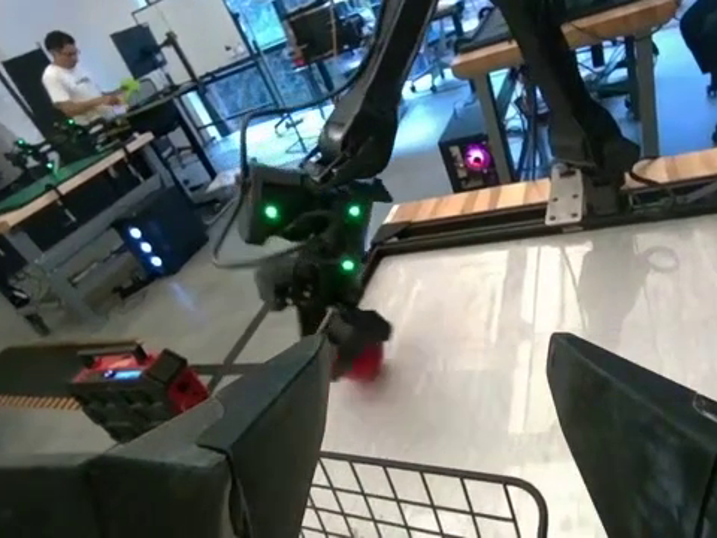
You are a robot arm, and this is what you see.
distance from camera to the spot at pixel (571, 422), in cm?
9.0 centimetres.
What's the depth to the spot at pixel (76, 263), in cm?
332.1 centimetres.
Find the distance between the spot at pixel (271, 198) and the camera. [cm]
45.2 centimetres.
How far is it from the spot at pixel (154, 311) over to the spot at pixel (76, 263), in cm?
65.6 centimetres.
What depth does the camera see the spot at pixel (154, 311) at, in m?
3.175 metres.
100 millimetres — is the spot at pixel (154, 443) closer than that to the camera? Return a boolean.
True
